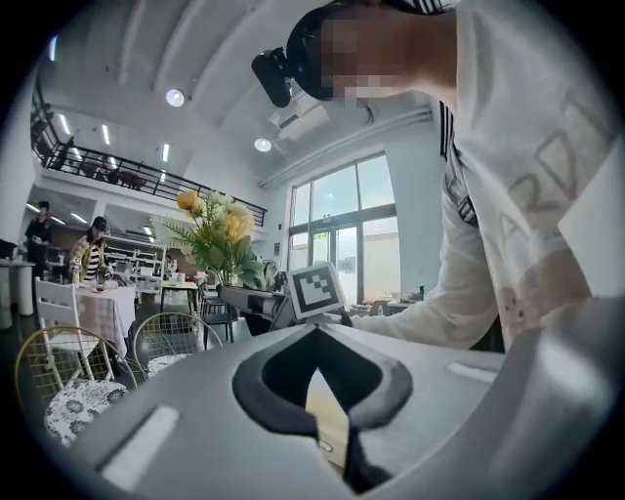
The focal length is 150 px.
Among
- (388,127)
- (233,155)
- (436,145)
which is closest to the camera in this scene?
(436,145)

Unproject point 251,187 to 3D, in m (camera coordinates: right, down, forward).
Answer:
(-2.510, -2.594, 5.385)

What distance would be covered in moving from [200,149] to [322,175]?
4.468 metres

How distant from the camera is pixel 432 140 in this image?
2.436 metres

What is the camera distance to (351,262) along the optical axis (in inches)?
150.86

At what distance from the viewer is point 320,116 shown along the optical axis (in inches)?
122.53

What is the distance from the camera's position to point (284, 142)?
4.319 m

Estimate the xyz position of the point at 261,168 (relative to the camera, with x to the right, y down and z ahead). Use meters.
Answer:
(-2.254, -3.555, 5.618)

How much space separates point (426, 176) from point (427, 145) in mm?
868

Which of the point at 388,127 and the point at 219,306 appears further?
the point at 388,127

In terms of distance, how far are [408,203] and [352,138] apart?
2378 millimetres

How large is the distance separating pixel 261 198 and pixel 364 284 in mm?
5066

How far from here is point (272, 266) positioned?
4.367 meters

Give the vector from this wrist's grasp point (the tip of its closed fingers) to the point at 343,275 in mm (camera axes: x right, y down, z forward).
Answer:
(785, 612, 3810)

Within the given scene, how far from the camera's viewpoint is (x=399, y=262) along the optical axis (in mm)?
3084

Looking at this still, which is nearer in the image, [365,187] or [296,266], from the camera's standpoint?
[365,187]

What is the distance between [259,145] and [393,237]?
184.70 inches

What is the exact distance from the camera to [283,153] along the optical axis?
4476 millimetres

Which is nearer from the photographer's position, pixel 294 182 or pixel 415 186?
pixel 415 186

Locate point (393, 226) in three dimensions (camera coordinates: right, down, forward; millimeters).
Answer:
(1892, -608, 3257)

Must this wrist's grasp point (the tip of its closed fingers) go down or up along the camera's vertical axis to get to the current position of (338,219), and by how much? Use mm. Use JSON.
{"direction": "up", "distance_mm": 975}

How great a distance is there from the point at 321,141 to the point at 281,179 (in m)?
2.020

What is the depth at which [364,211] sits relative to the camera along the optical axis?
3664 millimetres

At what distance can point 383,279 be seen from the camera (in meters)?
3.270

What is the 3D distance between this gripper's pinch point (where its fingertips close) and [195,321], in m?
2.969

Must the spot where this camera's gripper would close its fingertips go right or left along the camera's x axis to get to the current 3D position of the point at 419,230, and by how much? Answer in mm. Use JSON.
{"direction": "right", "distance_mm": 2161}

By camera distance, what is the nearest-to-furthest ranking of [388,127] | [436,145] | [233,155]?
[436,145] < [388,127] < [233,155]
